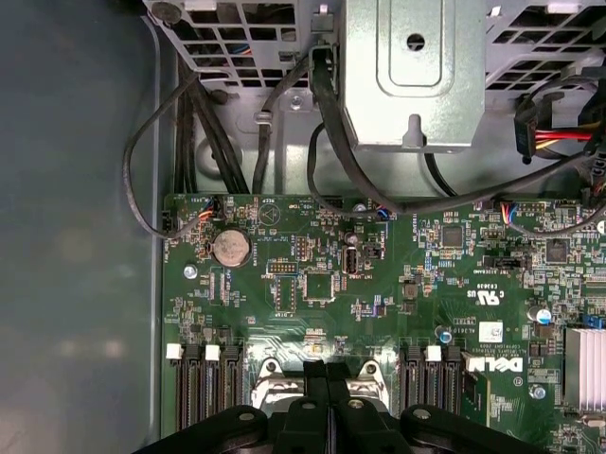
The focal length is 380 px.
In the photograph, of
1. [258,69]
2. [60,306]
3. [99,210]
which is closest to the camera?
[60,306]

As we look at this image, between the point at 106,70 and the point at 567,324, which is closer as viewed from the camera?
the point at 106,70

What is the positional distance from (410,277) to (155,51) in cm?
18.8

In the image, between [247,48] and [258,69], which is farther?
[258,69]

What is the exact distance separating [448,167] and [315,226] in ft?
0.286

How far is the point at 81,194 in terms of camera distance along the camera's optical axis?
0.141m

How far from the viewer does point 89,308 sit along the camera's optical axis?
0.147m

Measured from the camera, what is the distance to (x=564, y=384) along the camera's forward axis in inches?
8.10

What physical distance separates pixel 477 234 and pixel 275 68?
0.142 meters

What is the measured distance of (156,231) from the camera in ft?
0.615

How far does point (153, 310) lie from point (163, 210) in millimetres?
56

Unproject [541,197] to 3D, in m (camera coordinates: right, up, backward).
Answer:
(0.138, 0.020, -0.215)

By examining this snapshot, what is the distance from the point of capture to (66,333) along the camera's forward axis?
13.3cm

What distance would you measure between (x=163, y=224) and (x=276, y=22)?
11.7 cm

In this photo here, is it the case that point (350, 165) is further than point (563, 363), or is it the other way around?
point (563, 363)

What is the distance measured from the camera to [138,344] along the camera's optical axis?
7.48 inches

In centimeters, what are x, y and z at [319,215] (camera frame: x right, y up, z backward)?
(0.9, 0.9, -21.0)

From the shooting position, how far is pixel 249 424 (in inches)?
3.96

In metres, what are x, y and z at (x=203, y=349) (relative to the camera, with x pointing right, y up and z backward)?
(-0.054, -0.064, -0.201)

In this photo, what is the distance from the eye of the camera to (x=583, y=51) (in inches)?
6.60

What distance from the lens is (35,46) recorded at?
115 mm

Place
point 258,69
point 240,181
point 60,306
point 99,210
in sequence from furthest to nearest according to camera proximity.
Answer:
point 240,181, point 258,69, point 99,210, point 60,306

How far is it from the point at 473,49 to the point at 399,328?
0.142 meters
